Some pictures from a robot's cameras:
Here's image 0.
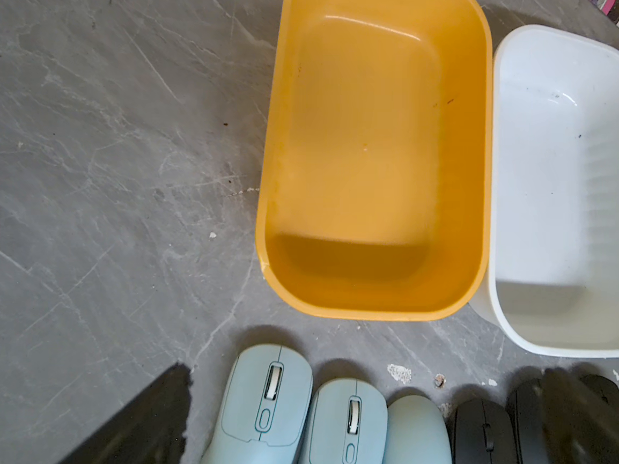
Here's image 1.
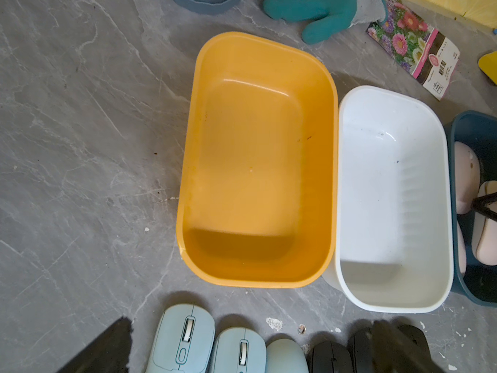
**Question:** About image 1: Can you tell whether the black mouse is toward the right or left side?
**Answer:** right

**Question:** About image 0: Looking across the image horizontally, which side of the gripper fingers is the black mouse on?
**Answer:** right

